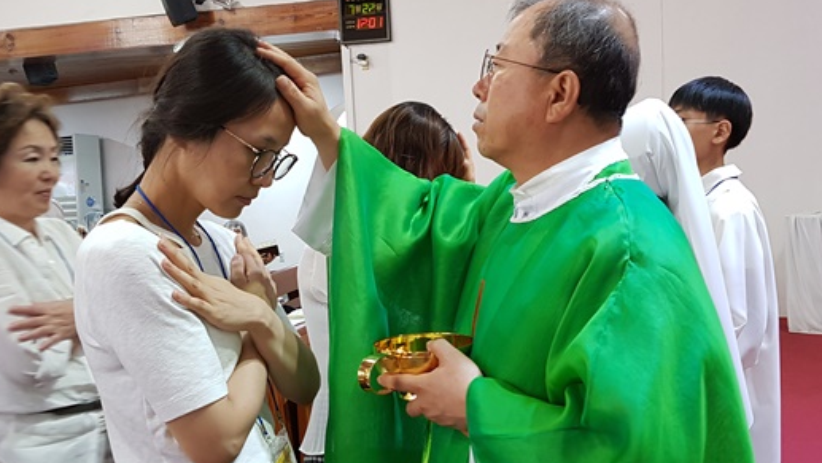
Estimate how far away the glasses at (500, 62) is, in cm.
118.0
